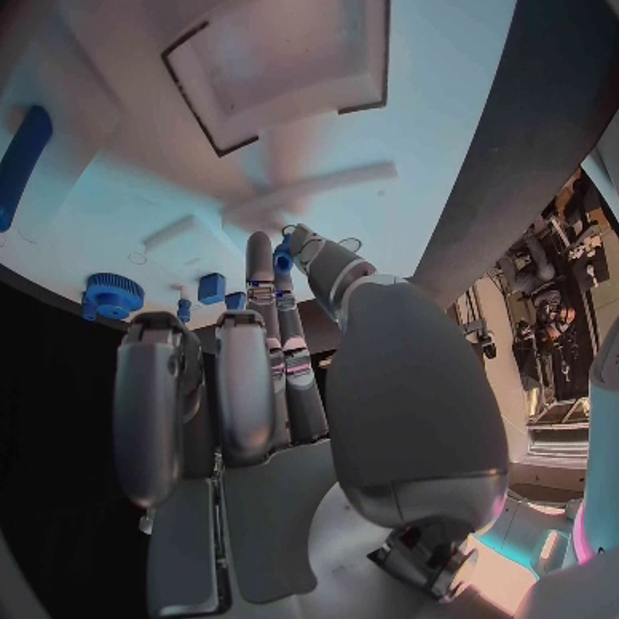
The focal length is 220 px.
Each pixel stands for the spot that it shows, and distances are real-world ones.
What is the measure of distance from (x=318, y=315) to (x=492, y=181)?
27.6 centimetres

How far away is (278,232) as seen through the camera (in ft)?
0.472

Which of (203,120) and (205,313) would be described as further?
(205,313)

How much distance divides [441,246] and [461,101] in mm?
153

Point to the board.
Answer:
(463, 32)

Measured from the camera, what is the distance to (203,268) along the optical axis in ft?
0.541

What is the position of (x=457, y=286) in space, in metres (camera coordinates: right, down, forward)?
(0.260, -0.035, 0.321)

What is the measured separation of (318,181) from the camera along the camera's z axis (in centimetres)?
11.6

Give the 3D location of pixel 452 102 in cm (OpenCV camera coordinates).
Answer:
(6.9, -8.5, 7.3)

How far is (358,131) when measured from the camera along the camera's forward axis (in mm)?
92

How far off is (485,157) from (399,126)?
0.077 m

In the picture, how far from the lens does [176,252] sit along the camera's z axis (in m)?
0.140

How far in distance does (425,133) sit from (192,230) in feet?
0.486

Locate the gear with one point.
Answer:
[112, 294]

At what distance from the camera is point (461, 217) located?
16.2 centimetres

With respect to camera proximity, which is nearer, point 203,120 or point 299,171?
point 203,120

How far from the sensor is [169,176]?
0.096 metres

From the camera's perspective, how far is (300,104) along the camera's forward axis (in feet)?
0.216

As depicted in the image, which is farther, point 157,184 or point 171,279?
point 171,279
